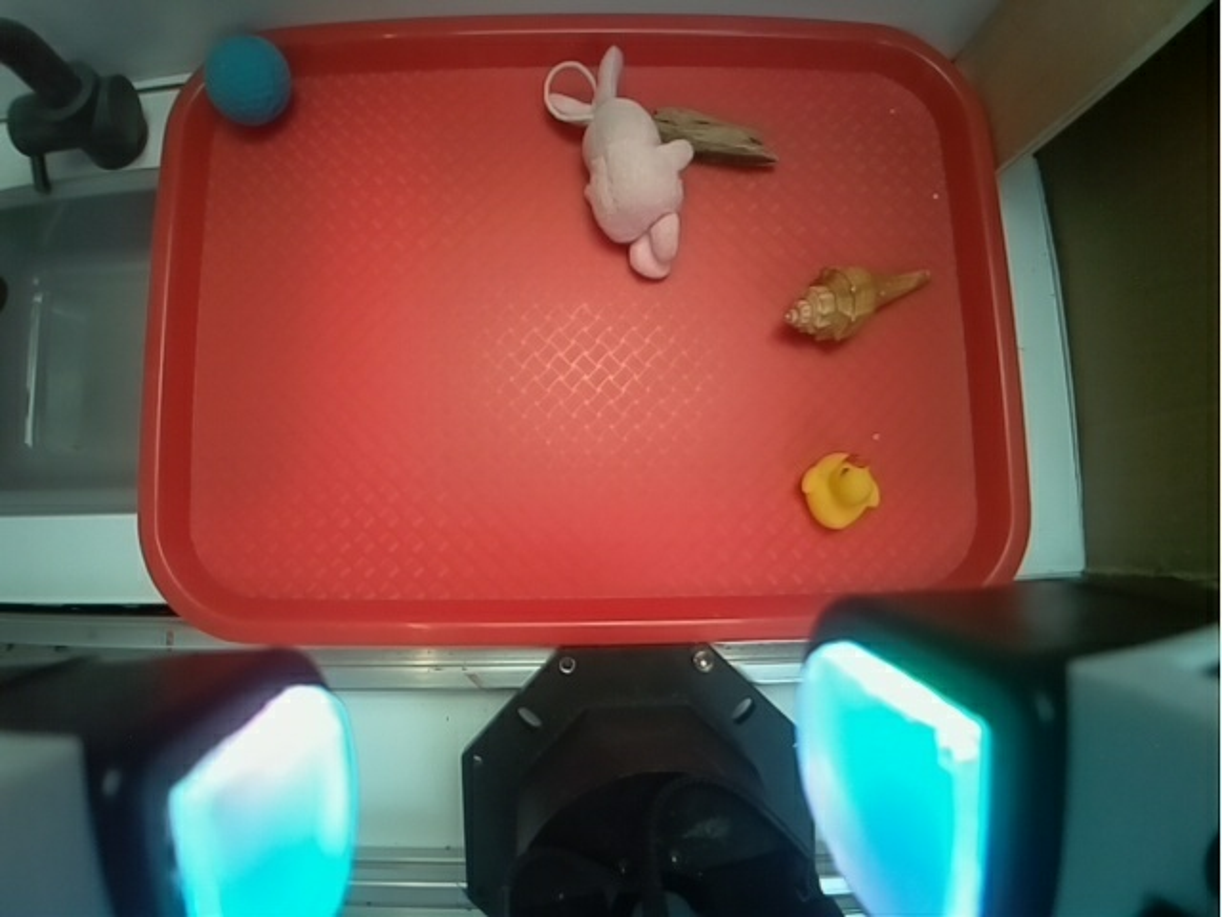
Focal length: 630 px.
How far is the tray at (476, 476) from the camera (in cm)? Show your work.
Actual size ≈ 41.4 cm
Edges: (147, 331), (1012, 331)
Size in the image = 1012 - 147 = 865 px
Depth = focal length * actual size / size in the image = 630 * 41.4 / 865 = 30.2 cm
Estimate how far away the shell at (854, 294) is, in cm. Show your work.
Actual size ≈ 2.8 cm
Edges: (836, 268), (870, 317)
Size in the image = sqrt((870 - 836)^2 + (317 - 268)^2) = 60 px
Depth = focal length * actual size / size in the image = 630 * 2.8 / 60 = 29.4 cm
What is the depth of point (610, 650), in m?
0.282
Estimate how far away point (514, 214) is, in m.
0.310
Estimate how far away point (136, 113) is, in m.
0.313
